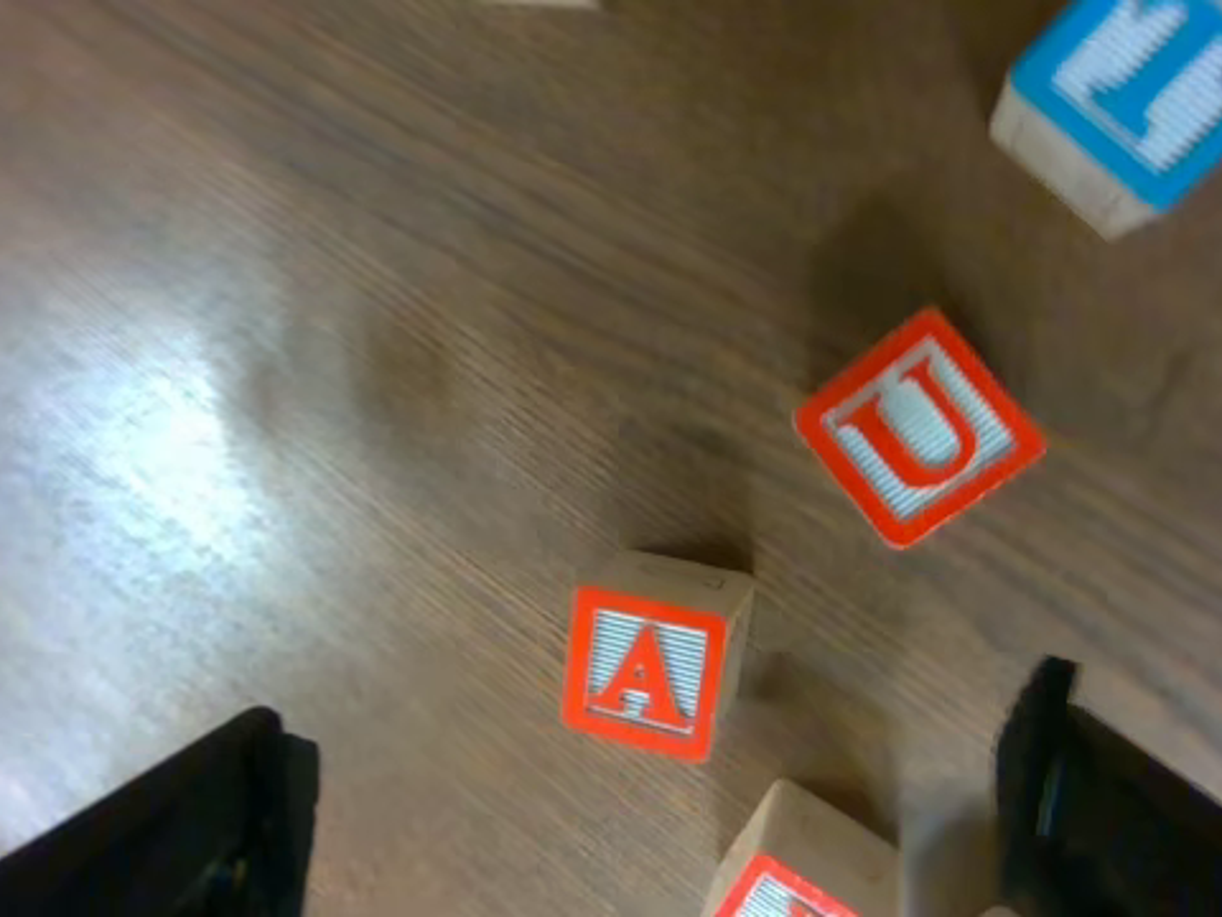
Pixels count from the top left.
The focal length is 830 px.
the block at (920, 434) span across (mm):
30
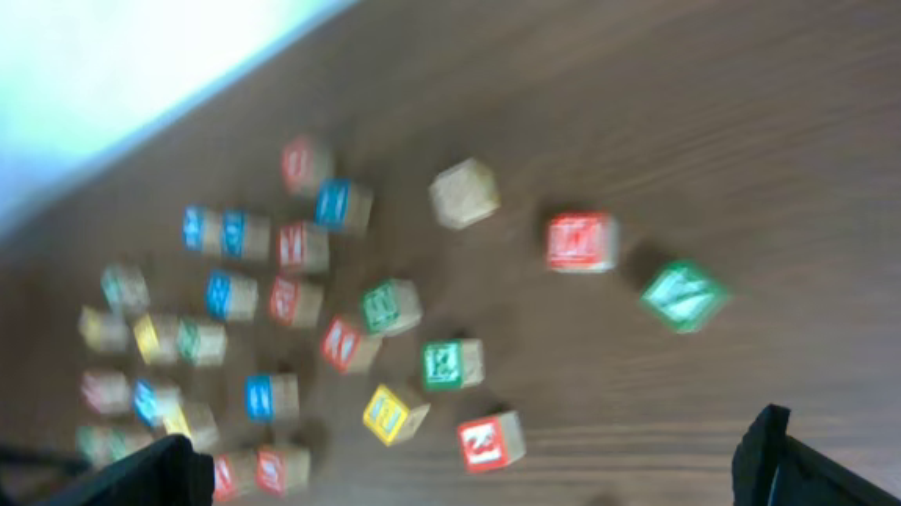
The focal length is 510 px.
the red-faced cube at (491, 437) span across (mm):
41
